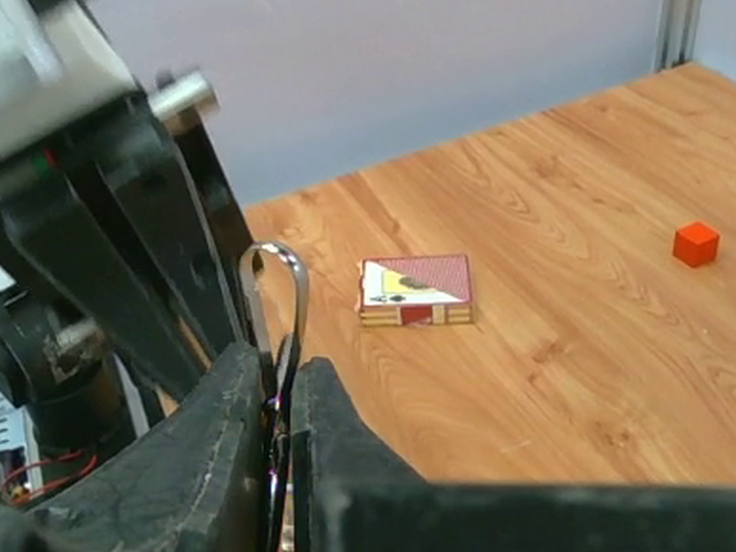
### What is the distance between the camera and the spot at pixel (642, 257)? Report lengths in cm. Roughly is fine. Format: JSON
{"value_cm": 71}

### Depth estimate for the spot at pixel (84, 243), please. Report lengths in cm. Roughly is fine. Format: JSON
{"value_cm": 22}

### Which is nearer to the camera, would you say: the spot at pixel (319, 167) or the spot at pixel (444, 293)? Format: JSON
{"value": "spot at pixel (444, 293)"}

### Of the spot at pixel (217, 389) and the spot at pixel (560, 103), which sits deeper in the scene? Format: JSON
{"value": "spot at pixel (560, 103)"}

### is the camera less than 100cm away from the spot at pixel (397, 323)
Format: JSON
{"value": true}

